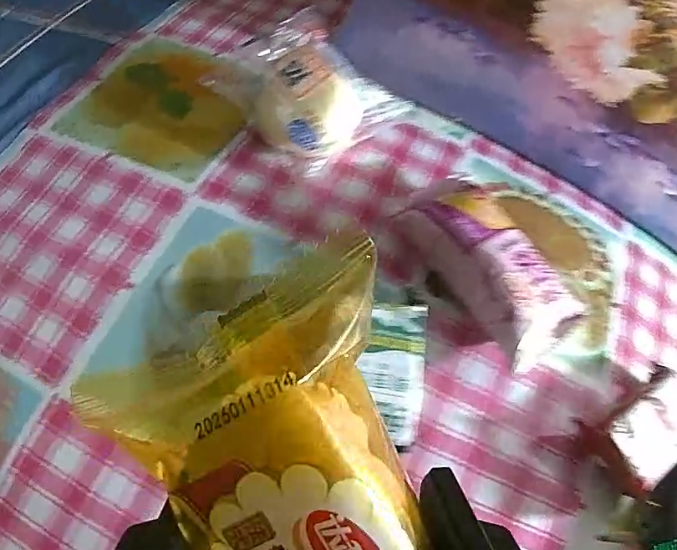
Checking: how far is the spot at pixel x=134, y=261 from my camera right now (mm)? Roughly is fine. 242
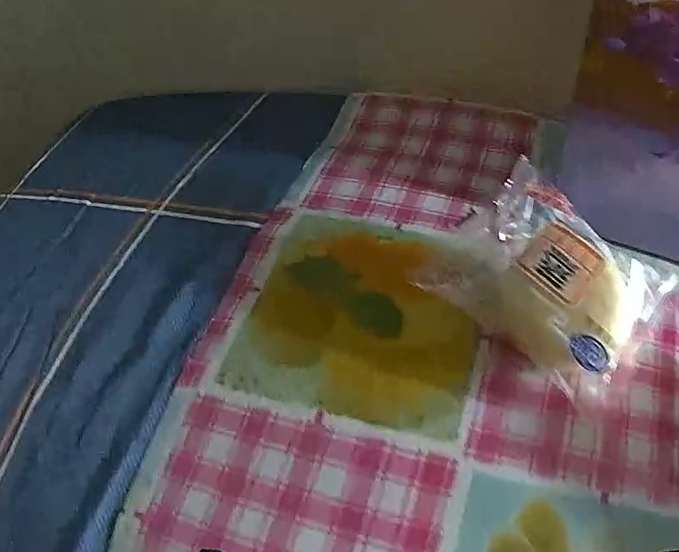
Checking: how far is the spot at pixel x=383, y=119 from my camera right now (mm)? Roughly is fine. 354
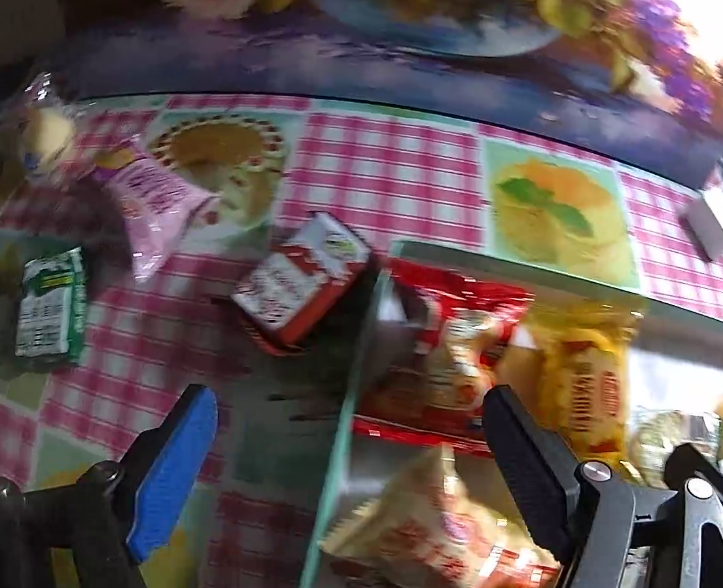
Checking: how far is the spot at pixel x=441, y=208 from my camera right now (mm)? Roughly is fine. 240
